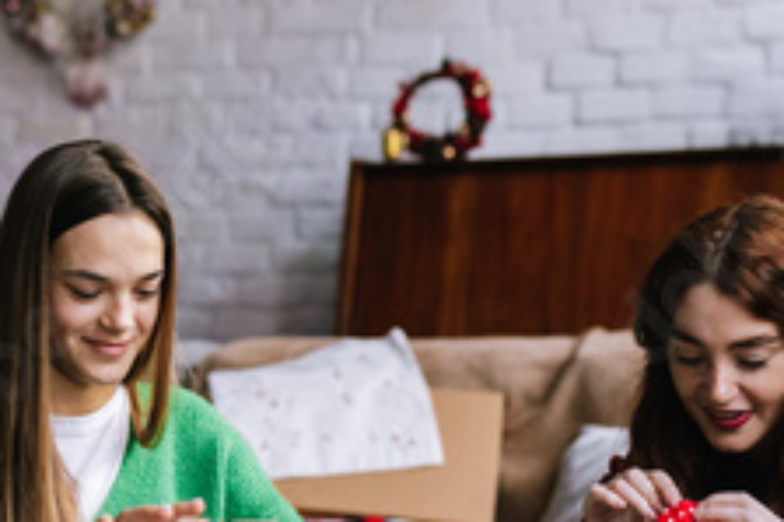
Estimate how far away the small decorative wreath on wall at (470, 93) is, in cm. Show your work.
Edges: (390, 110), (492, 110)
Real span ≈ 22.6 cm
Span in the image = 492 − 390 = 102 px
Focal length ≈ 2050 px
Depth = focal length × real span / span in the image = 2050 × 22.6 / 102 = 454.2 cm
